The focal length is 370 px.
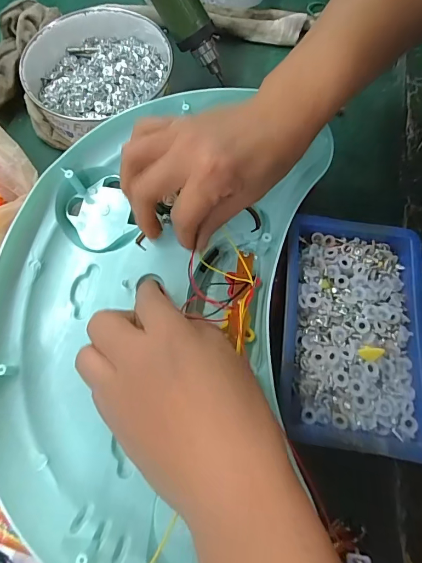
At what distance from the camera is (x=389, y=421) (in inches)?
10.42

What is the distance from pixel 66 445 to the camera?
26.7cm

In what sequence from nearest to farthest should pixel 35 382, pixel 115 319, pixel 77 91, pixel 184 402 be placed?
1. pixel 184 402
2. pixel 115 319
3. pixel 35 382
4. pixel 77 91

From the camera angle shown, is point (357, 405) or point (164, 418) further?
point (357, 405)

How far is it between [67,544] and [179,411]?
114mm

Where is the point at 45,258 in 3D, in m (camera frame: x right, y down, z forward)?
(-0.127, -0.021, 0.282)

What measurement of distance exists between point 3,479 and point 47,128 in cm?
27.6

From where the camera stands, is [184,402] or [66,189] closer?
[184,402]

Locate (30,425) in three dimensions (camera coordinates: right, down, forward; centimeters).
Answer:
(-11.6, 8.4, 26.0)

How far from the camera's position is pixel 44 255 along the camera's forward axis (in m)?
0.282

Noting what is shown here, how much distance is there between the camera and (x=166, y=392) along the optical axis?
20.1 centimetres

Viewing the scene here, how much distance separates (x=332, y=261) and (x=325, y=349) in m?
0.062

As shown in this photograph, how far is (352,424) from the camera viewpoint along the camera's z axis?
0.866ft

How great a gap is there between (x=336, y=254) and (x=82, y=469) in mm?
221

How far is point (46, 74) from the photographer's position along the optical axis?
0.338 metres

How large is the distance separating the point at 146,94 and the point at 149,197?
0.142m

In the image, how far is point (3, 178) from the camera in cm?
28.5

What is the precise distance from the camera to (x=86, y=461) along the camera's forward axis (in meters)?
0.268

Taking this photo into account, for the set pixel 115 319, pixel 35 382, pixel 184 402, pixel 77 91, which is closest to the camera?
pixel 184 402

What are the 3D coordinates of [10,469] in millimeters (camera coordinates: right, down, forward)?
(-118, 102, 243)

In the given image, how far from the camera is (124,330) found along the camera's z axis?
235mm

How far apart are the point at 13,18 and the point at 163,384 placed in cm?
36.1
